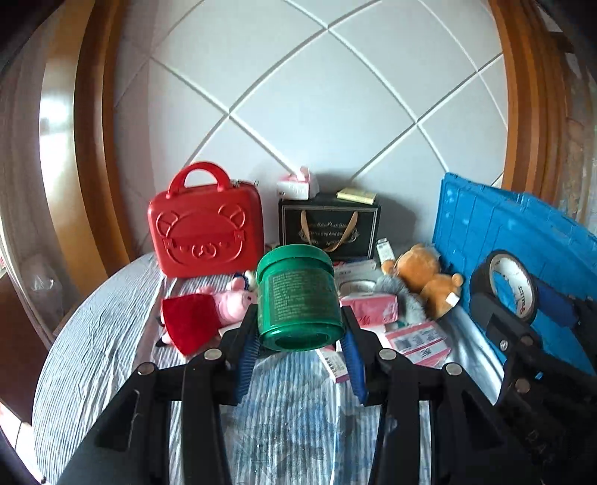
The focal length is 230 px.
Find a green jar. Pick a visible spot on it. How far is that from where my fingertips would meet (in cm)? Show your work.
Where the fingertips would meet: pixel (297, 312), depth ≈ 13.1 cm
Green jar: pixel (299, 315), depth ≈ 9.2 cm
Ahead = object depth − fingertip depth = 9.2 − 13.1 = -3.9 cm
Right of the fingertips ≈ 0.1 cm
Down from the fingertips ≈ -0.9 cm
Straight-line distance = √(ahead² + right² + down²) = √((-3.9)² + 0.1² + (-0.9)²) = 4.0 cm
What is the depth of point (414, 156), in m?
0.653
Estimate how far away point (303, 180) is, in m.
0.585
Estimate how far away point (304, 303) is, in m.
0.096
